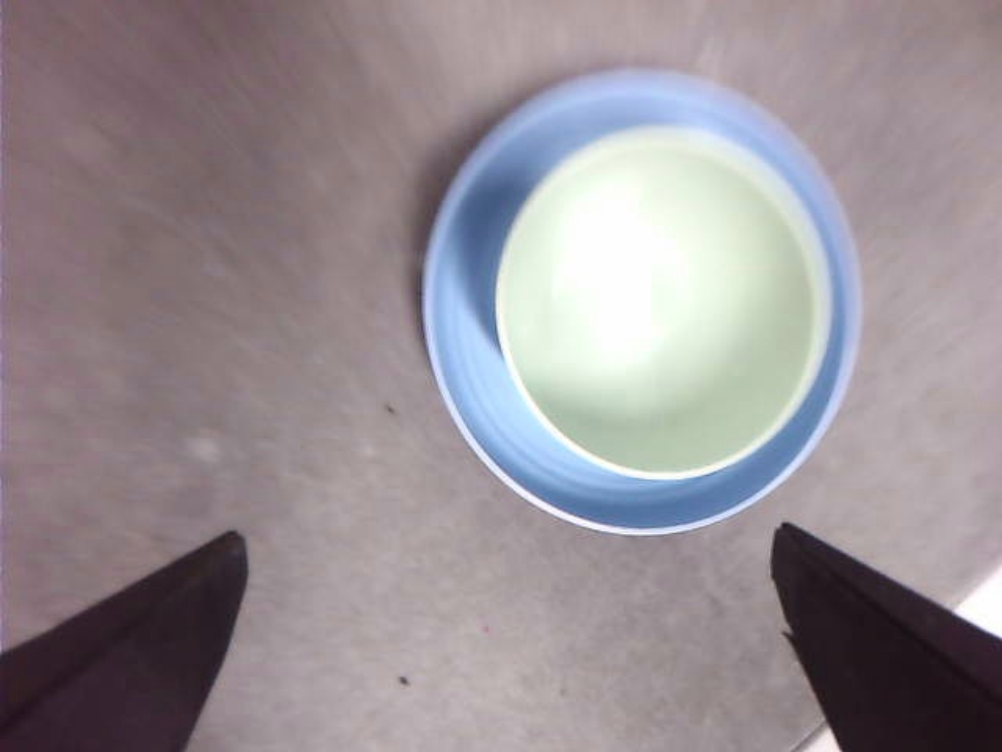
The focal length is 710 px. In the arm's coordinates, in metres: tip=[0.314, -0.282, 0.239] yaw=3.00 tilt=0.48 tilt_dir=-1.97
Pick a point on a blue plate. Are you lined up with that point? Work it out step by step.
Blue plate: pixel (589, 108)
Where the gripper would land: (456, 488)
Offset right in the picture ~ 0.060 m
Offset up in the picture ~ 0.175 m
Picture right, in the arm's axes = (cos(yaw), sin(yaw)) = (cos(3.00), sin(3.00)) = (-0.990, 0.141)
Picture up, in the arm's axes = (-sin(yaw), cos(yaw)) = (-0.141, -0.990)
Move = offset right * picture right + offset up * picture up = 0.060 * (-0.990, 0.141) + 0.175 * (-0.141, -0.990) = (-0.084, -0.165) m
Goal = tip + move = (0.314, -0.282) + (-0.084, -0.165) = (0.230, -0.447) m
Distance to move = sqrt((-0.084)**2 + (-0.165)**2) = 0.185 m
Lined up (within 0.02 m)? 0.185 >= 0.02, so no
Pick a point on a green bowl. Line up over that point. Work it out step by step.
Green bowl: pixel (663, 304)
Where the gripper would land: (456, 488)
Offset right in the picture ~ 0.099 m
Offset up in the picture ~ 0.088 m
Picture right, in the arm's axes = (cos(yaw), sin(yaw)) = (cos(3.00), sin(3.00)) = (-0.990, 0.141)
Picture up, in the arm's axes = (-sin(yaw), cos(yaw)) = (-0.141, -0.990)
Move = offset right * picture right + offset up * picture up = 0.099 * (-0.990, 0.141) + 0.088 * (-0.141, -0.990) = (-0.110, -0.073) m
Goal = tip + move = (0.314, -0.282) + (-0.110, -0.073) = (0.204, -0.355) m
Distance to move = sqrt((-0.110)**2 + (-0.073)**2) = 0.132 m
Lined up already (within 0.02 m)? 0.132 >= 0.02, so no
